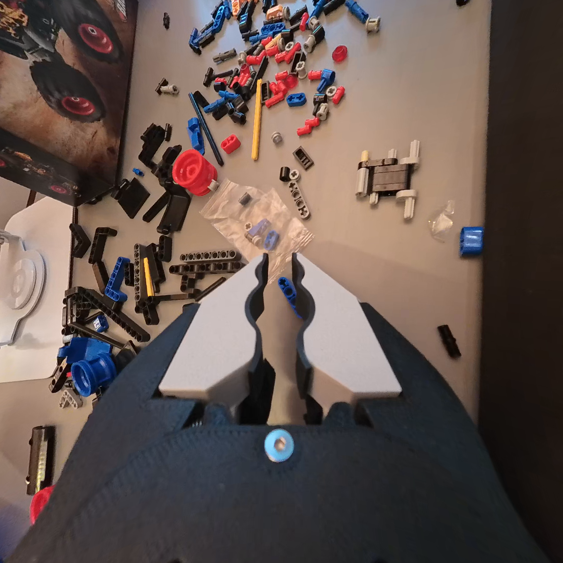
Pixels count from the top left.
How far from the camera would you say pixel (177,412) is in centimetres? About 5.9 cm.
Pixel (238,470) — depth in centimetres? Close to 4.6 cm.
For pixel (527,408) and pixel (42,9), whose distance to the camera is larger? It would be pixel (42,9).
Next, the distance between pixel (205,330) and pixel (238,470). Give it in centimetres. roughly 4.4 cm
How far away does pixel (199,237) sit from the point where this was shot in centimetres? Depth: 20.3 cm.
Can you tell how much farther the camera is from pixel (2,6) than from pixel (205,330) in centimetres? Pixel (2,6) is 9.9 cm farther back.
